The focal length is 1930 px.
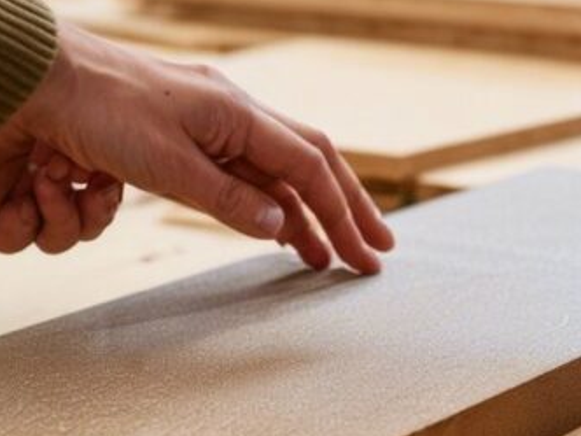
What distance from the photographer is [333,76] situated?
228 centimetres

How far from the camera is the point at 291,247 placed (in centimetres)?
155

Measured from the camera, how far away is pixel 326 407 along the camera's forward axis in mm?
1162

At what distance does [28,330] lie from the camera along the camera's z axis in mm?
1338

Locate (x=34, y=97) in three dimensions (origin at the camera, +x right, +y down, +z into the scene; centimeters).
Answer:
(-16, -7, 121)

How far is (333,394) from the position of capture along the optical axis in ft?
3.88

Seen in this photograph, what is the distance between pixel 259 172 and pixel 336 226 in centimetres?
8

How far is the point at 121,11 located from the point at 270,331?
5.36 ft

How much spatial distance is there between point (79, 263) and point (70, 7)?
136 centimetres

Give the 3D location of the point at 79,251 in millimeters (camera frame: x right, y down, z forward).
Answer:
(-177, 27, 1662)

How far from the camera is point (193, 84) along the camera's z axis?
1287 millimetres

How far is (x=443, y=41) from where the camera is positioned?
2.47 metres

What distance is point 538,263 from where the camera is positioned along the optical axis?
147 cm

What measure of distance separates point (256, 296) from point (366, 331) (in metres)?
0.12

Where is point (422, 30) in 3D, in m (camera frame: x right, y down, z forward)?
(0.17, -0.24, 2.49)

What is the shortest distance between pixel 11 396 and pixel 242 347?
164 millimetres

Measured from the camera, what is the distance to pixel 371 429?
1.12 metres

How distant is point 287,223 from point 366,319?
0.39 feet
